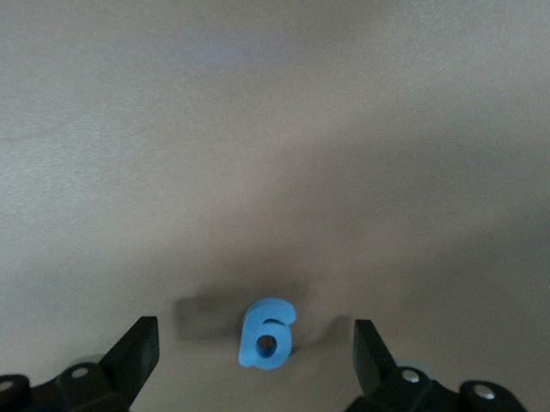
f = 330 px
Operator: How far back from the lens is pixel (70, 184)? Answer in a sentence.
Robot: It's roughly 14.4 centimetres from the lens.
Operator: From where this photo was taken, how far away is pixel (515, 204)? Tell me briefly.
Robot: Roughly 15.1 centimetres from the viewpoint.
Operator: What's the camera depth reading for pixel (494, 141)? Tell me briefly.
Robot: Looks like 14.6 centimetres.
Operator: Find the distance between pixel (96, 295) and the camera. Tell me briefly.
Robot: About 15.3 centimetres.
Operator: depth from camera for pixel (537, 214)
Answer in a sentence.
Robot: It's roughly 15.2 centimetres from the lens.
Operator: Give me the range from the camera to pixel (344, 333). Tell me briefly.
Robot: Looks like 15.9 centimetres.
